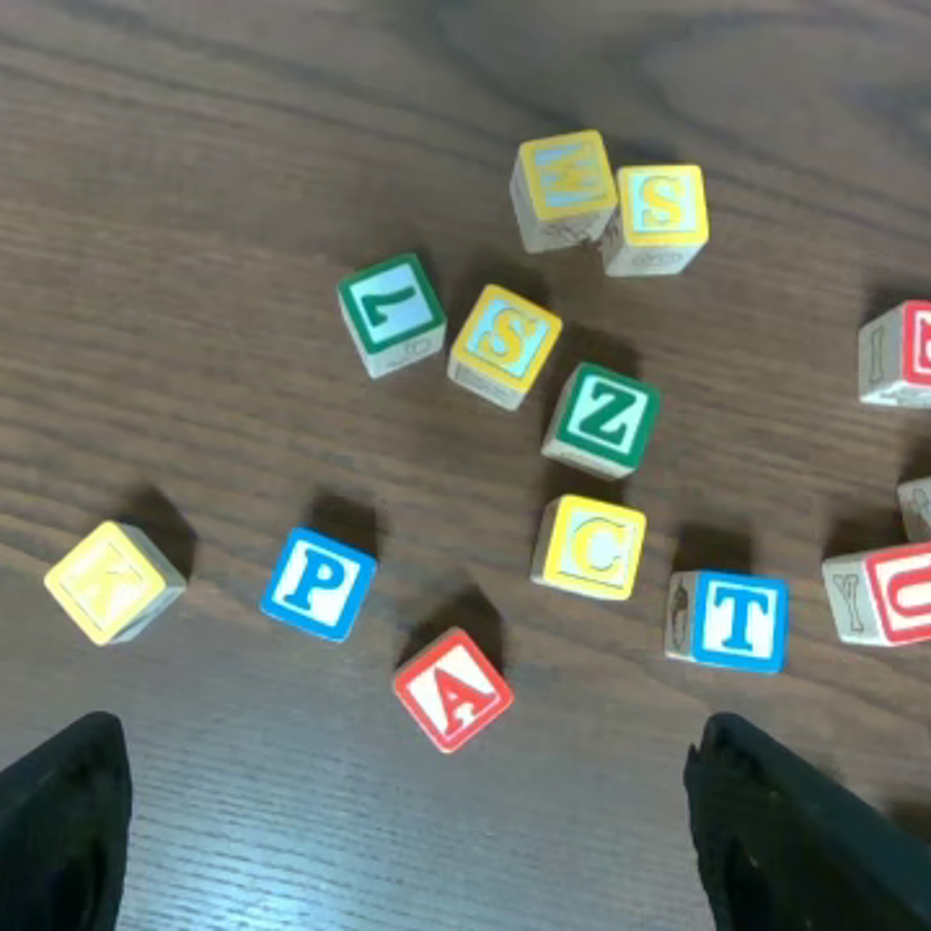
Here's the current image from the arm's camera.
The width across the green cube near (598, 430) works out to 32 mm.
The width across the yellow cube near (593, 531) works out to 32 mm.
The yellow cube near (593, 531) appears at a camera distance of 280 mm.
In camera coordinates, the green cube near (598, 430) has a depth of 286 mm.
